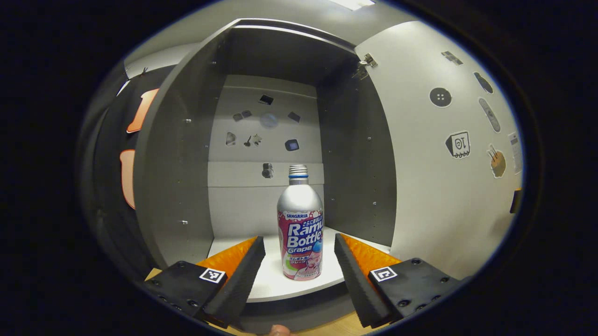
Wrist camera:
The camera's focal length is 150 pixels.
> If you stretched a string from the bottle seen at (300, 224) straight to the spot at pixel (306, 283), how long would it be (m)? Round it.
I get 0.11 meters.
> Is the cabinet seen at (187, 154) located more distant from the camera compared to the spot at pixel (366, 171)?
Nope
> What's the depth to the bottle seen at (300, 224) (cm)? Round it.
Depth: 18 centimeters.
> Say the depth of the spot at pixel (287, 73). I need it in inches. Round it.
Somewhere near 17 inches.
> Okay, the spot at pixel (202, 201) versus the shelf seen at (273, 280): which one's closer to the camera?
It looks like the shelf seen at (273, 280) is nearer.
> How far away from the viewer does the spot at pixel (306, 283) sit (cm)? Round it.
Its depth is about 16 centimeters.
